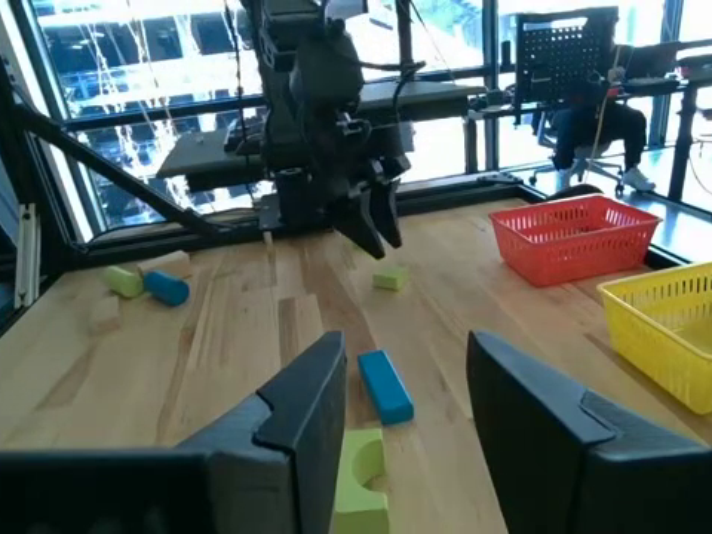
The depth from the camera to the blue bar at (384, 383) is 364 mm.
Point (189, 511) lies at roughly 36 mm from the camera.
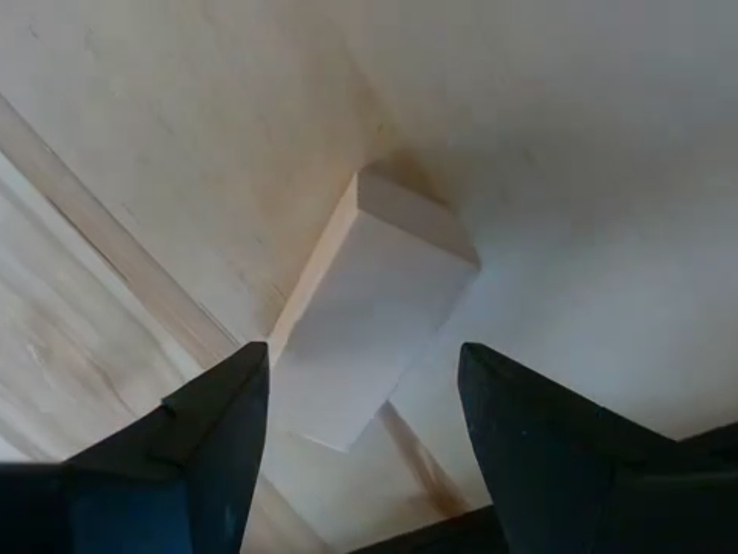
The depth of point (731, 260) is 142 mm.
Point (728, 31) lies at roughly 115 mm from the camera.
